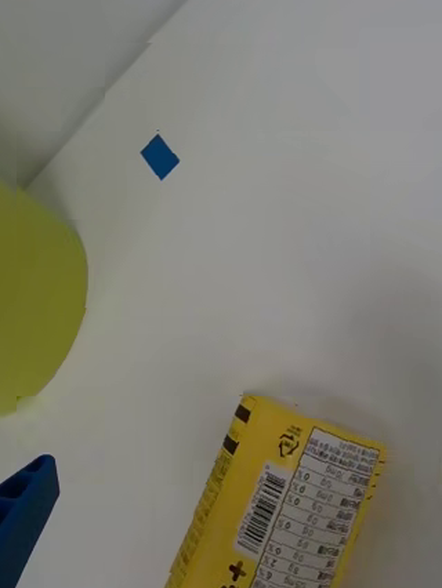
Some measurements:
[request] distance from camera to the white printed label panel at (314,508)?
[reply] Looks like 19 cm.
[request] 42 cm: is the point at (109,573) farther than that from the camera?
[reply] No.
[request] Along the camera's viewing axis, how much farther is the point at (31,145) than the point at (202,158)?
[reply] About 9 cm further away.
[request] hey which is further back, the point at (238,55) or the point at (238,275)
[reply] The point at (238,55) is deeper.
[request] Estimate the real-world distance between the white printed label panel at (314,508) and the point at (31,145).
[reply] approx 38 cm
